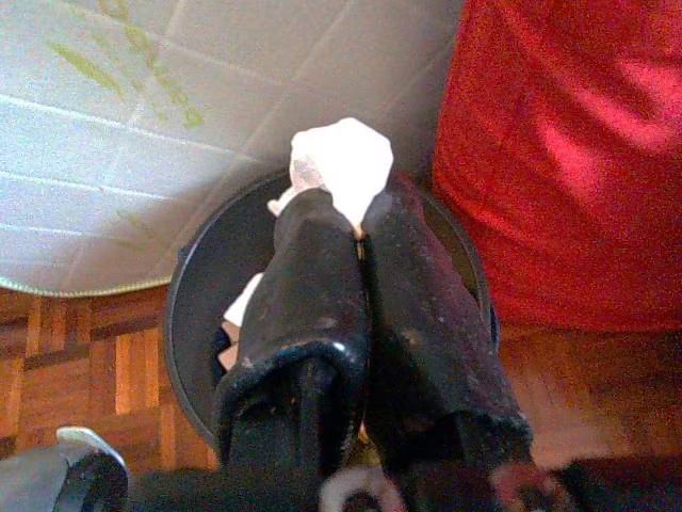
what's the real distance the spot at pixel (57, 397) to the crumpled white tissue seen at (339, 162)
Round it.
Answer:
79 cm
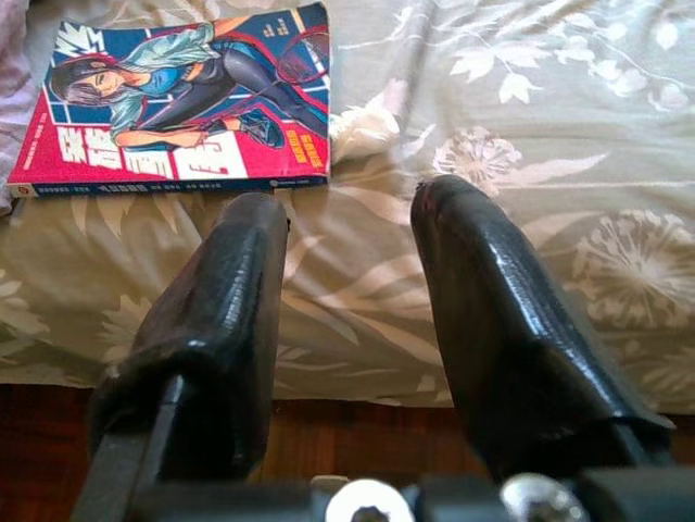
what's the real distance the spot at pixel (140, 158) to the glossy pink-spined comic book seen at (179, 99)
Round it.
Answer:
5 cm
